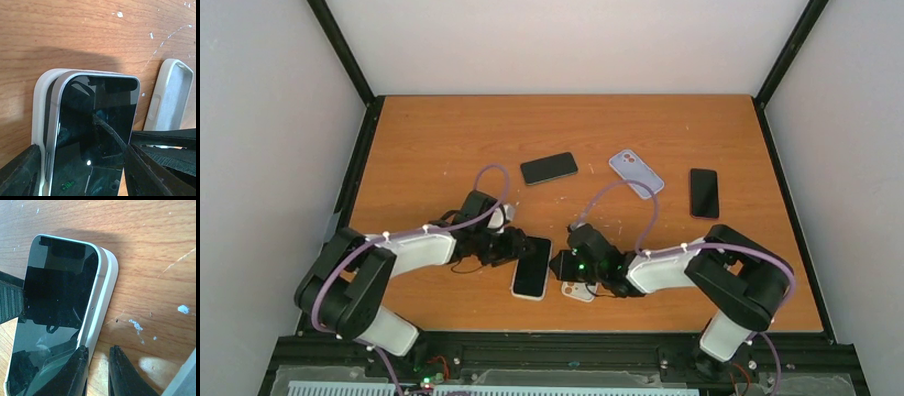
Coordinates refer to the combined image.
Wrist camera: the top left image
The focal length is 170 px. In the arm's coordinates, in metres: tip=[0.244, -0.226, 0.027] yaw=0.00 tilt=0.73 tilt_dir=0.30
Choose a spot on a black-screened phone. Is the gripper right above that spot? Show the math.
Black-screened phone: pixel (92, 127)
Where the gripper would land: (79, 152)
Error right in the image ≈ 0.010 m
Error up in the image ≈ 0.013 m
Image right, in the arm's axes = (cos(yaw), sin(yaw)) = (cos(0.00), sin(0.00)) = (1.000, 0.000)
Image up, in the arm's axes = (-sin(yaw), cos(yaw)) = (0.000, 1.000)
Move = error right × image right + error up × image up = 0.010 × (1.000, 0.000) + 0.013 × (0.000, 1.000) = (0.010, 0.013) m
New position = tip + move = (0.244, -0.226) + (0.010, 0.013) = (0.254, -0.213) m
Length of the move = √(0.010² + 0.013²) = 0.016 m
Lined up (within 0.02 m)? 0.016 < 0.02, so yes
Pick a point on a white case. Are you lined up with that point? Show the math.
White case: pixel (40, 114)
Where the gripper would land: (79, 152)
Error right in the image ≈ -0.018 m
Error up in the image ≈ 0.025 m
Image right, in the arm's axes = (cos(yaw), sin(yaw)) = (cos(0.00), sin(0.00)) = (1.000, 0.000)
Image up, in the arm's axes = (-sin(yaw), cos(yaw)) = (0.000, 1.000)
Move = error right × image right + error up × image up = -0.018 × (1.000, 0.000) + 0.025 × (0.000, 1.000) = (-0.018, 0.025) m
New position = tip + move = (0.244, -0.226) + (-0.018, 0.025) = (0.226, -0.201) m
Length of the move = √((-0.018)² + 0.025²) = 0.031 m
Lined up (within 0.02 m)? 0.031 ≥ 0.02, so no
